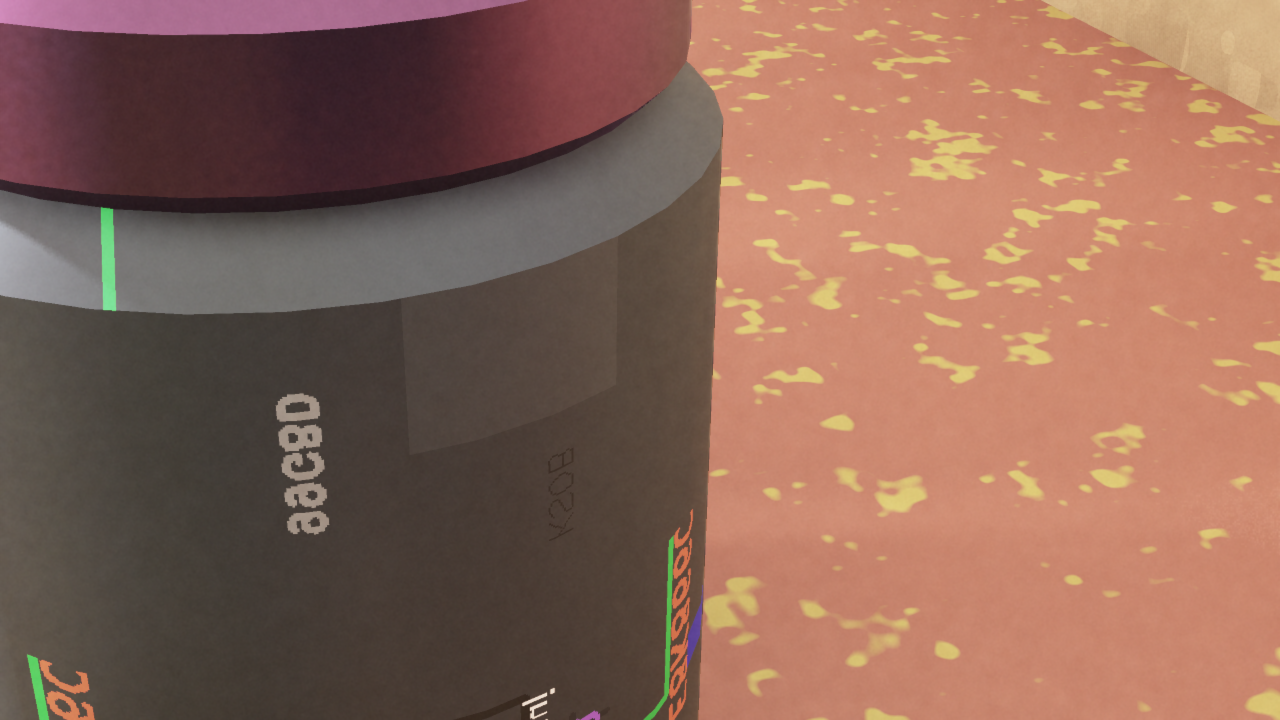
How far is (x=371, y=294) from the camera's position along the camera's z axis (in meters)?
0.117

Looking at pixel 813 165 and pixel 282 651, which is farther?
pixel 813 165

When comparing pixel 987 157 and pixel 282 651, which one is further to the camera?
pixel 987 157

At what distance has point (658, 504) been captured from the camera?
0.144 meters

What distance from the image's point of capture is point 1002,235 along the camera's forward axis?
412mm

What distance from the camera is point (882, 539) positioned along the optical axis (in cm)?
30.2

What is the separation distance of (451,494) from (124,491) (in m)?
0.023

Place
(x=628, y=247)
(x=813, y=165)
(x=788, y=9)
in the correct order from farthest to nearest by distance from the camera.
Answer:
(x=788, y=9) > (x=813, y=165) > (x=628, y=247)

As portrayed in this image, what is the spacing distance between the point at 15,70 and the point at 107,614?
0.041 metres

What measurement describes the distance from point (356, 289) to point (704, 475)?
4.9 cm

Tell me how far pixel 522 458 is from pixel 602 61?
0.096 ft

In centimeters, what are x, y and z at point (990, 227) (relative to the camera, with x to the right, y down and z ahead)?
(8.3, -3.1, 41.6)

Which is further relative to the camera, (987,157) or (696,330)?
(987,157)

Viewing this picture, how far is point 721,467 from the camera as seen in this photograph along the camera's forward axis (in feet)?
1.055

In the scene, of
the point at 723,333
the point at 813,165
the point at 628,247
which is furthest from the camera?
the point at 813,165

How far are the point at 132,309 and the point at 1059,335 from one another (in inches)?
11.07

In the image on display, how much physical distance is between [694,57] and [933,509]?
24.0cm

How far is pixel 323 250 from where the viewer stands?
117mm

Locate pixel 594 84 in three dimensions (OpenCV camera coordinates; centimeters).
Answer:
(-0.3, -1.9, 12.4)

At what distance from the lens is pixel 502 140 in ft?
0.392

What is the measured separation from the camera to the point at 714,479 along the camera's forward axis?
318mm

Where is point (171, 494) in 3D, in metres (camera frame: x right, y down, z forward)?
(-0.033, 0.009, 0.122)

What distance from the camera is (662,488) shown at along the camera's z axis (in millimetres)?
144
